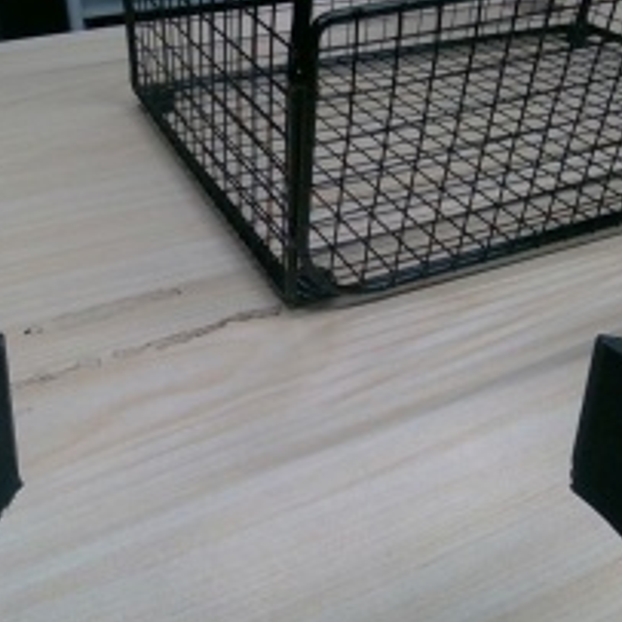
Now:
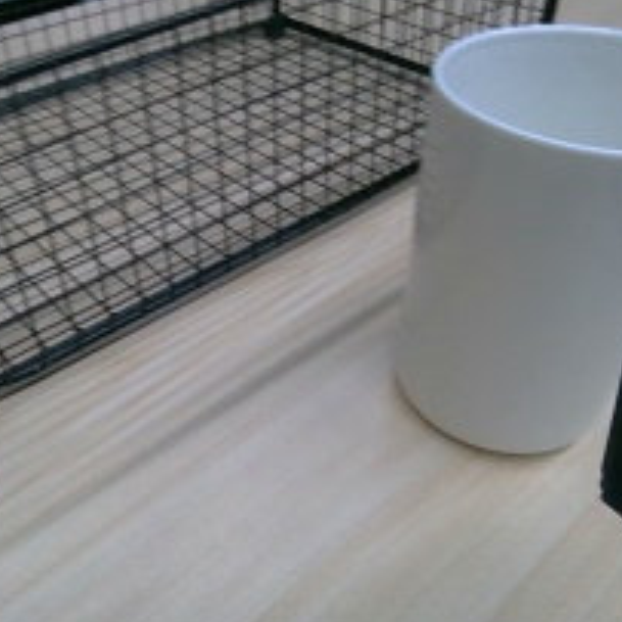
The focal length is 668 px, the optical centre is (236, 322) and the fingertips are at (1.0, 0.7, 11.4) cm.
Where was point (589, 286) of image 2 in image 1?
out of view
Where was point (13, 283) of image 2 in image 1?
[350, 212]
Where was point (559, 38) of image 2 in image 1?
out of view
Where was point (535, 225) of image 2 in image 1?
out of view
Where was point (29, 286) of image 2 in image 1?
[365, 217]
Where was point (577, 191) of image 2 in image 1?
out of view
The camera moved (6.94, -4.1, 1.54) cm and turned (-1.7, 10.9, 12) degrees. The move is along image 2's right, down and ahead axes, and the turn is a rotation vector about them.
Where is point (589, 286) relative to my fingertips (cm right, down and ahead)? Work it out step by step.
Match in image 1: out of view, so can't triangulate
Estimated depth ≈ 14.8 cm
Right of the camera = (x - centre x) · depth / focal length = (589 - 236) · 14.8 / 668 = 7.8 cm
Down from the camera = (y - centre y) · depth / focal length = (286 - 322) · 14.8 / 668 = -0.8 cm
From the fingertips = (right, down, depth) - fingertips = (7.8, -0.8, 14.8) - (1.0, 0.7, 11.4) = (6.8, -1.5, 3.4) cm
Between the fingers? no
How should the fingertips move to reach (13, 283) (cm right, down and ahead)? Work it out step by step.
Match in image 1: (350, 212)
Lens distortion: small
Corrected for the turn = (350, 212) rotated by (1.7, -10.9, -12) degrees = (196, 185)
Disparity in x = 196 - 13 = 183 px
Pixels from centre = 196 - 236 = -40 px
Depth = (focal length · move right - pixels from centre · move ahead) / disparity = (668 · 6.94 - (-40) · 1.54) / 183 = (4635.92 - (-61.6)) / 183 = 4697.52 / 183 = 25.7 cm
Right of the camera = (x - centre x) · depth / focal length = (13 - 236) · 25.7 / 668 = -8.6 cm
Down from the camera = (y - centre y) · depth / focal length = (283 - 322) · 25.7 / 668 = -1.5 cm
From the fingertips = (right, down, depth) - fingertips = (-8.6, -1.5, 25.7) - (1.0, 0.7, 11.4) = (-9.6, -2.2, 14.3) cm
Between the fingers? no
